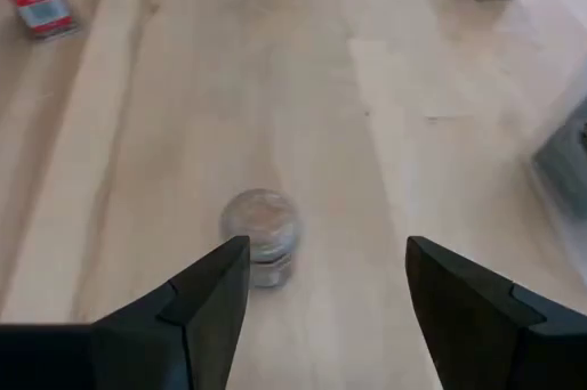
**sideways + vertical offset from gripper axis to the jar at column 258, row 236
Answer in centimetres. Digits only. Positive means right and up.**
(-2.8, -3.3)

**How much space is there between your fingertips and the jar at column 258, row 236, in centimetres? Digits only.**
8.2

